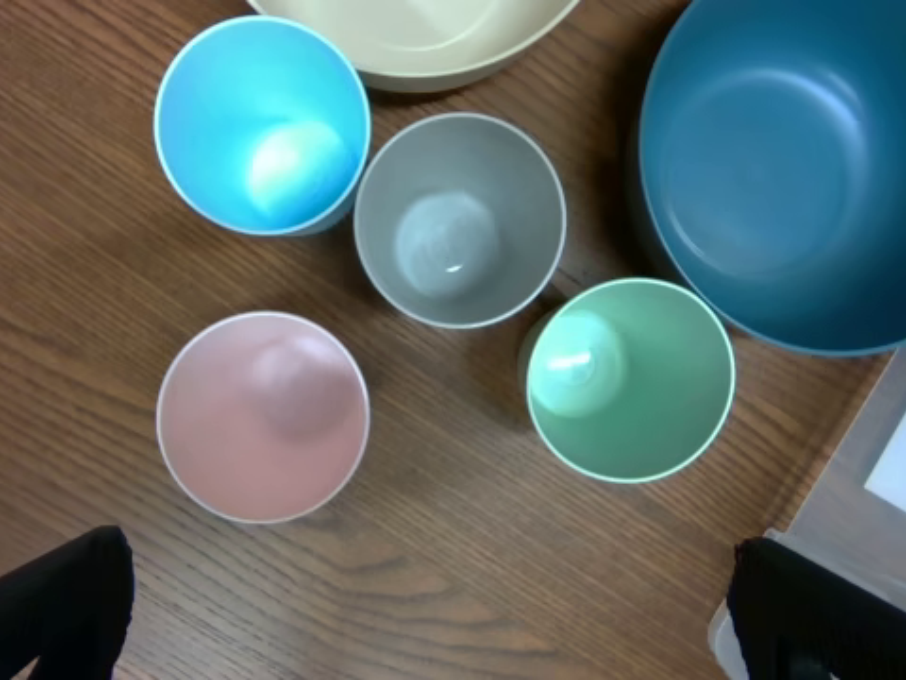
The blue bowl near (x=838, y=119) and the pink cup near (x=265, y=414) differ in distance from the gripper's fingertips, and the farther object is the blue bowl.
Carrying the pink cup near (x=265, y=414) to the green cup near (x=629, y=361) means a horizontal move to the right in the frame.
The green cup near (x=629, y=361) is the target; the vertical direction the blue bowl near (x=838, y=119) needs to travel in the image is down.
